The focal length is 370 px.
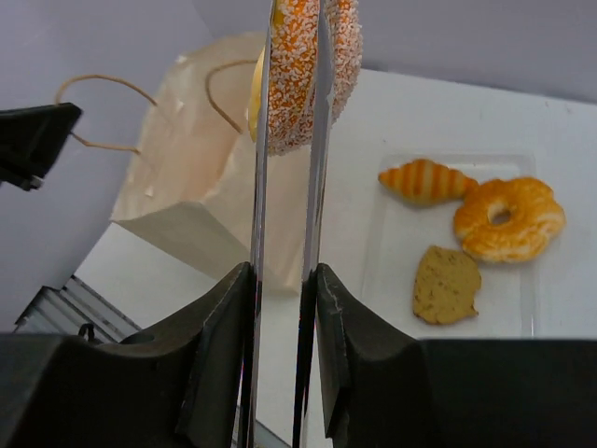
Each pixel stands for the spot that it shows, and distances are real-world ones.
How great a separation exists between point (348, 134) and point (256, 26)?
37.7 cm

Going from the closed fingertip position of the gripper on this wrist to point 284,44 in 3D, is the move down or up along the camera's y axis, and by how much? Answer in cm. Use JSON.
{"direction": "up", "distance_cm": 9.3}

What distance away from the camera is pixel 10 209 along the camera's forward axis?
2.318ft

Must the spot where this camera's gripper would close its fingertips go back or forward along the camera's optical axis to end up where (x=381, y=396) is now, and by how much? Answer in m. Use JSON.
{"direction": "back", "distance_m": 0.108}

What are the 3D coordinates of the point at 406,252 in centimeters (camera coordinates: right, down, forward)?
(17.4, 3.7, 59.2)

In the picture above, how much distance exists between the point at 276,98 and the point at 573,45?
2.022ft

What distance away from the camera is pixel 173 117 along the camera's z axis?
0.510 meters

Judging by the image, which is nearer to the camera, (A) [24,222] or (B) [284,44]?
(B) [284,44]

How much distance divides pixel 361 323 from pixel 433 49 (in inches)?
28.77

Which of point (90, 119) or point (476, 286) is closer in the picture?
point (476, 286)

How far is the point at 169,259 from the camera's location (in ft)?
2.455

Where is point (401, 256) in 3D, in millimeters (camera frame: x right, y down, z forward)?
(166, 43, 592)

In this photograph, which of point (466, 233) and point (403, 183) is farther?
point (403, 183)

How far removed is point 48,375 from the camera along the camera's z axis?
0.032 metres

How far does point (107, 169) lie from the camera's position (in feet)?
2.766

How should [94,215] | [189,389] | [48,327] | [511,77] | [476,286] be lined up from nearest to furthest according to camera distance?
1. [189,389]
2. [476,286]
3. [511,77]
4. [48,327]
5. [94,215]

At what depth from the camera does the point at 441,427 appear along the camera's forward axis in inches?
1.16

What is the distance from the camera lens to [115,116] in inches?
32.22

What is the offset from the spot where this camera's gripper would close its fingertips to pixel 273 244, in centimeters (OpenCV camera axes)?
(-2.9, 0.4, 36.2)

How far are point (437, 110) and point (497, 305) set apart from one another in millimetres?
380

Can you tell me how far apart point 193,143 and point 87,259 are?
1.556 feet

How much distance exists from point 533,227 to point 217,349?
0.532 meters

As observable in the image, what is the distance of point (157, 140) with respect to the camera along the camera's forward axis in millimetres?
484

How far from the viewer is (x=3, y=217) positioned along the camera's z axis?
701mm

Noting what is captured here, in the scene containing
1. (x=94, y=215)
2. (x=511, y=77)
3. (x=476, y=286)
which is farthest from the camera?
(x=94, y=215)

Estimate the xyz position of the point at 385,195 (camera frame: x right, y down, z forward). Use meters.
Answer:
(0.154, -0.060, 0.650)

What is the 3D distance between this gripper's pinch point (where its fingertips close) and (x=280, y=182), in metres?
0.370
